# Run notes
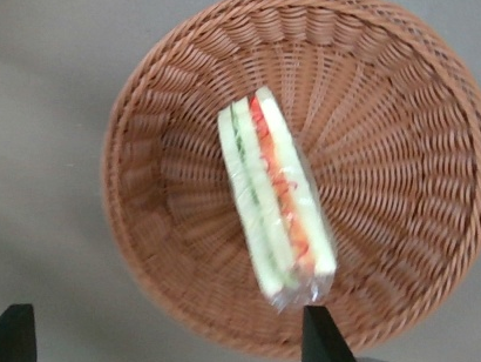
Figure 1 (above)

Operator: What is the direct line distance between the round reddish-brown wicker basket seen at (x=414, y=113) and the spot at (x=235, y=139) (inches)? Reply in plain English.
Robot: Going straight from the round reddish-brown wicker basket seen at (x=414, y=113) to the spot at (x=235, y=139) covers 5.7 in.
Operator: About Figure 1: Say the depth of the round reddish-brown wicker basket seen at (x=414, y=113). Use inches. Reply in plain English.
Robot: The image puts the round reddish-brown wicker basket seen at (x=414, y=113) at a depth of 14.5 in.
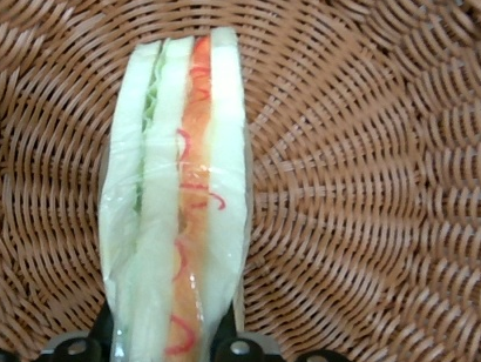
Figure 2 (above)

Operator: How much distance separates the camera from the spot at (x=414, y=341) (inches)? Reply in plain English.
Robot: The spot at (x=414, y=341) has a depth from the camera of 8.9 in.
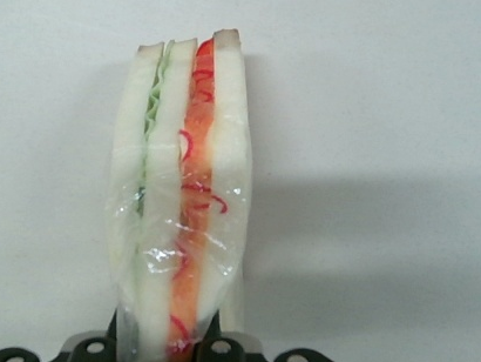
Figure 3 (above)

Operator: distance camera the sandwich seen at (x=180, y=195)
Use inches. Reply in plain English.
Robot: The image puts the sandwich seen at (x=180, y=195) at a depth of 5.1 in.
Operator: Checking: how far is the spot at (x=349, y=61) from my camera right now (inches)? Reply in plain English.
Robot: The camera is separated from the spot at (x=349, y=61) by 9.2 in.
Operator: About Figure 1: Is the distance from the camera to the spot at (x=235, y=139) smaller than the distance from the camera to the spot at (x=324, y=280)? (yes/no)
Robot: no
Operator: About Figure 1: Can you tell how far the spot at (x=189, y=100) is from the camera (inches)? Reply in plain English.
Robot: Seen from the camera, the spot at (x=189, y=100) lies at a depth of 14.7 in.
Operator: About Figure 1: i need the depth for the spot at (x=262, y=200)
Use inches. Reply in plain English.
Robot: The estimated depth of the spot at (x=262, y=200) from the camera is 12.1 in.
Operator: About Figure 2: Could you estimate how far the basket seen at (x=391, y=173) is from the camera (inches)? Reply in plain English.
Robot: The camera is separated from the basket seen at (x=391, y=173) by 9.0 in.
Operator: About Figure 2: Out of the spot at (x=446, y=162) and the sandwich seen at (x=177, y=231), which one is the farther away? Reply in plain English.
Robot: Comparing how far the spot at (x=446, y=162) and the sandwich seen at (x=177, y=231) are from the camera, the farther is the spot at (x=446, y=162).
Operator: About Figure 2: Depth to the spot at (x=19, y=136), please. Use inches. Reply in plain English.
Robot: From where the picture was taken, the spot at (x=19, y=136) is about 8.6 in away.
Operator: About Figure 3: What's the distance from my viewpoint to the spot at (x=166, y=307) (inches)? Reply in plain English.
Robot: Relative to the camera, the spot at (x=166, y=307) sits at a depth of 4.8 in.
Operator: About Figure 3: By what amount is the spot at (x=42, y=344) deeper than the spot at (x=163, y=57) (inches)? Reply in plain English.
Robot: The camera's distance to the spot at (x=42, y=344) is greater than its distance to the spot at (x=163, y=57) by 3.4 in.
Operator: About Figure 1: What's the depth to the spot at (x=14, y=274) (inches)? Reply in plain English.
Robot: The distance from the camera to the spot at (x=14, y=274) is 17.2 in.
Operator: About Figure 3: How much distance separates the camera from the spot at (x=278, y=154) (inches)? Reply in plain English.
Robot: By my estimate, the spot at (x=278, y=154) is 9.4 in from the camera.
